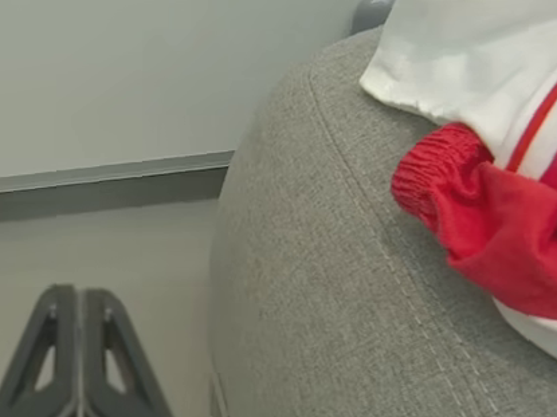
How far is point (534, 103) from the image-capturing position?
24.7 cm

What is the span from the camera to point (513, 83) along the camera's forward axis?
0.27 meters

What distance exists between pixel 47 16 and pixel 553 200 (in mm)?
490

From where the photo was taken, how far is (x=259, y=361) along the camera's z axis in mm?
339

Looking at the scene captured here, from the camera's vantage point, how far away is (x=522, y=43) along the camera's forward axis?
0.29 m

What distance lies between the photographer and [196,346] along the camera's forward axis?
24.84 inches

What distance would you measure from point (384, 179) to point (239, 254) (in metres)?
0.10

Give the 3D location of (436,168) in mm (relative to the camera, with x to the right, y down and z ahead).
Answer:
(52, -13, 256)

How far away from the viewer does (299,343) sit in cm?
29.7

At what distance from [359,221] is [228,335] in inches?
5.45

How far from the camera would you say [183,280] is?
691 mm

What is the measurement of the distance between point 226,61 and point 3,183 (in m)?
0.27

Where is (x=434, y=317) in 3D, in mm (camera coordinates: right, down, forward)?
(52, 39, 256)

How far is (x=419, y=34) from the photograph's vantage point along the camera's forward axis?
32.2 centimetres

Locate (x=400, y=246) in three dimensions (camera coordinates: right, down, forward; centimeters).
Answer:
(4.5, 1.5, 28.1)

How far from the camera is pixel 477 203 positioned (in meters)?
0.25

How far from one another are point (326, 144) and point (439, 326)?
117mm

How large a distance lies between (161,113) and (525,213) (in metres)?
0.51
